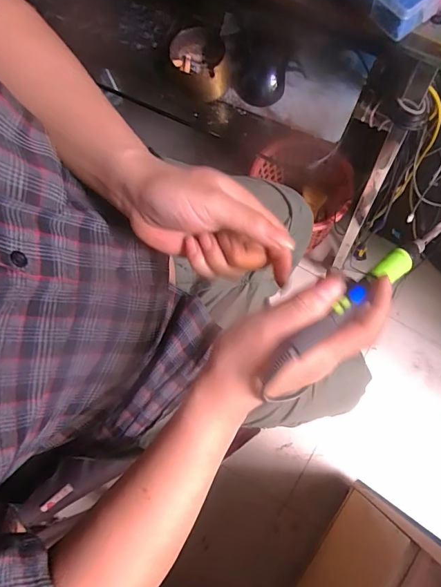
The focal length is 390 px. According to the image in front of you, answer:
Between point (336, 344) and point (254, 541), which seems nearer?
point (336, 344)

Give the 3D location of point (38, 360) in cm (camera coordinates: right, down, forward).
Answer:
(-14.7, 5.9, 35.2)

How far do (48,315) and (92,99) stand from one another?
0.19 meters

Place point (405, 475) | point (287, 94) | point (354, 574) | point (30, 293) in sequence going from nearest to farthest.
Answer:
point (30, 293)
point (287, 94)
point (354, 574)
point (405, 475)

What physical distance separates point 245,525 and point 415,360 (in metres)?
0.69

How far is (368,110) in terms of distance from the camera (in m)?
0.57

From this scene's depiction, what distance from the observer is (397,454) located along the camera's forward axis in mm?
1034

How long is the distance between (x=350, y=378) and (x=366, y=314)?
0.34 metres

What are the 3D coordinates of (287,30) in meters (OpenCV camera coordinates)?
(0.109, -0.397, 0.621)

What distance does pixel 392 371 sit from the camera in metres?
1.10

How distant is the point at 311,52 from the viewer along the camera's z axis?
1.962 feet

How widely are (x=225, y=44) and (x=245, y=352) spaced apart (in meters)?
0.51

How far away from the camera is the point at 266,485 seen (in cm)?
108.8

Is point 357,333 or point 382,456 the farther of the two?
point 382,456

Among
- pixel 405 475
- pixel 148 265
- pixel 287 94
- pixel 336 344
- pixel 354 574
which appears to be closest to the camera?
pixel 336 344

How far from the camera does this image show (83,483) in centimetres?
64.7

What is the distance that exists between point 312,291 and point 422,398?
3.317 ft

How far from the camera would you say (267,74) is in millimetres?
553

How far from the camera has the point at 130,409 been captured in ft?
1.64

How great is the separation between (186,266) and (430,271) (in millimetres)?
869

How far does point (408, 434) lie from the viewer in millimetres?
1048

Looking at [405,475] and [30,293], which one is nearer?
[30,293]

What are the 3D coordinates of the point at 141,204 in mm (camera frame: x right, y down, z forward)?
(-59, -69, 335)
